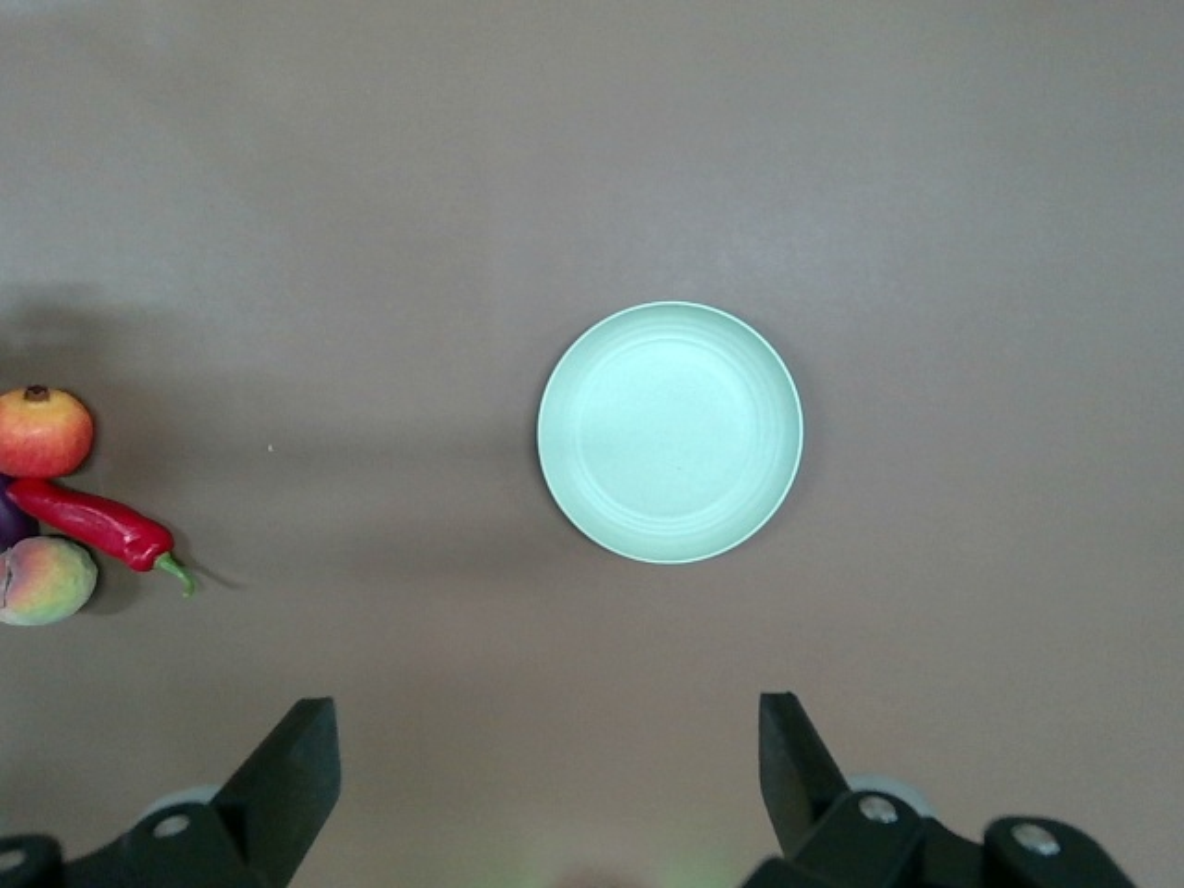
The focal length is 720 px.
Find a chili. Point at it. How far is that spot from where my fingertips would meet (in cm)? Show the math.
Where the fingertips would meet: pixel (548, 707), depth ≈ 16.4 cm
Chili: pixel (100, 522), depth ≈ 62.5 cm
Ahead = object depth − fingertip depth = 62.5 − 16.4 = 46.1 cm
Right of the fingertips ≈ -42.5 cm
Down from the fingertips ≈ 0.7 cm
Distance = √(ahead² + right² + down²) = √(46.1² + (-42.5)² + 0.7²) = 62.7 cm
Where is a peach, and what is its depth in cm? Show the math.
Location: (47, 572)
Opposite edges: (49, 537), (49, 622)
Size in the image = 622 − 537 = 85 px
Real size ≈ 7.7 cm
Distance = focal length × real size ÷ size in the image = 720 × 7.7 ÷ 85 = 65.2 cm
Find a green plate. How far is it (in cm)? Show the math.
Location: (672, 407)
Opposite edges: (537, 432), (801, 432)
Size in the image = 801 − 537 = 264 px
Real size ≈ 22.5 cm
Distance = focal length × real size ÷ size in the image = 720 × 22.5 ÷ 264 = 61.4 cm
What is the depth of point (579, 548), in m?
0.65
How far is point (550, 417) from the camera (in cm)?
61.4
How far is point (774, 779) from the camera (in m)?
0.14
